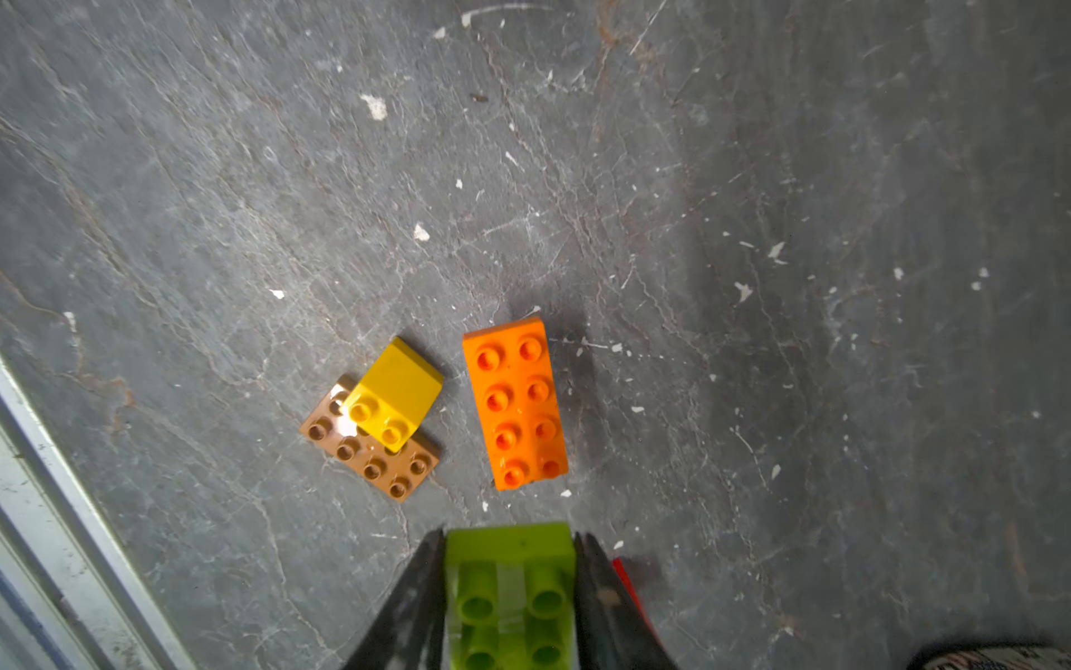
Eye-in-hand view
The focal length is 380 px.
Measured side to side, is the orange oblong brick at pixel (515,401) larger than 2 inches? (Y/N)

N

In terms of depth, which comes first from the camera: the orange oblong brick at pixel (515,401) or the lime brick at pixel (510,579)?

the lime brick

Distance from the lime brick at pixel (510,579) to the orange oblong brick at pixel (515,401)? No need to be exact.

about 3 inches

